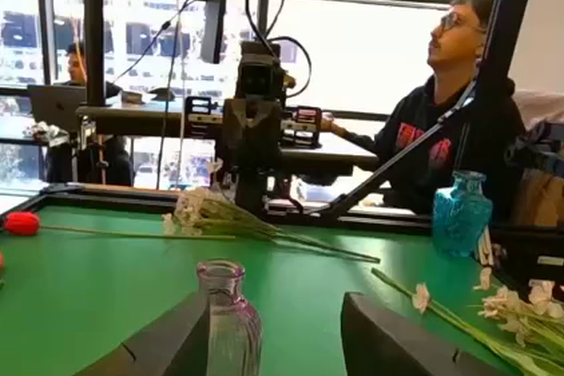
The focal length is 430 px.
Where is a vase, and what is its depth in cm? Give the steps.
Position in the image: (463, 205)
Edges: (459, 256), (465, 172)
Size in the image = sqrt((465 - 459)**2 + (256 - 172)**2) = 84 px
True size ~ 13.4 cm
Depth = focal length * true size / size in the image = 430 * 13.4 / 84 = 68.6 cm
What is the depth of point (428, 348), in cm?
7.4
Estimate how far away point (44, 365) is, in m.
0.363
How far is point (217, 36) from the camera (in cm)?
105.1
